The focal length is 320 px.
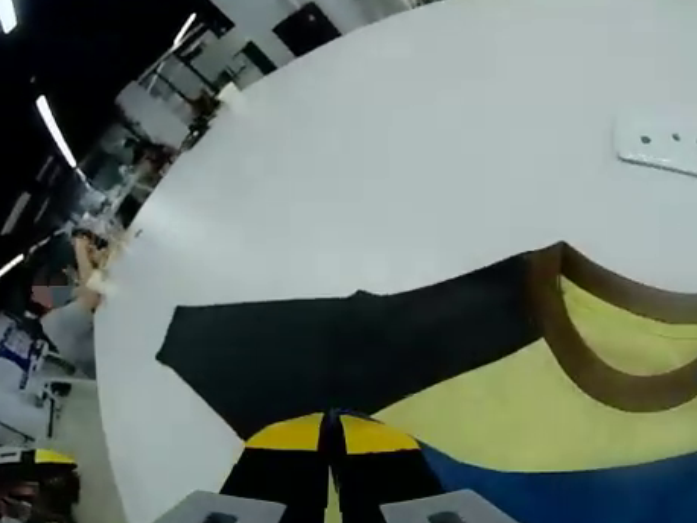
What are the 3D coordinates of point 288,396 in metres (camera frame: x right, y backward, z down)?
(-0.045, -0.228, 0.102)

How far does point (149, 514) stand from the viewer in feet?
0.759

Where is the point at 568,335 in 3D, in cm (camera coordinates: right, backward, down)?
(11.7, -13.9, 3.7)

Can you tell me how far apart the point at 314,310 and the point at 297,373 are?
0.054m

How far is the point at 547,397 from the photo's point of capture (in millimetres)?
130

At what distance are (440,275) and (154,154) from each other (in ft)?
18.509

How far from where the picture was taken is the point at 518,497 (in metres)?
0.103

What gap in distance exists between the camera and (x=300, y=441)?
0.089m

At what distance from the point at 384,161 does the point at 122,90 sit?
5967 millimetres

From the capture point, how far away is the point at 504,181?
0.729ft

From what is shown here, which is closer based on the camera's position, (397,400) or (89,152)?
(397,400)

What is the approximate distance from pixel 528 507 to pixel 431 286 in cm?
14.9

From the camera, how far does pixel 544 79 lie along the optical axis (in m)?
0.253

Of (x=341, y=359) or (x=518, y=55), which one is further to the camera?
(x=518, y=55)

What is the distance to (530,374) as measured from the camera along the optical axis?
14.2 cm

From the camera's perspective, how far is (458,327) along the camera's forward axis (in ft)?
0.596

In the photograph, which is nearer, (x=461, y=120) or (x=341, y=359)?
(x=341, y=359)

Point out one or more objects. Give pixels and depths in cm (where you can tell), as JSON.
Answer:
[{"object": "brown collar", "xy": [621, 385]}, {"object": "grey sleeve", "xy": [324, 344], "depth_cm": 23.6}]
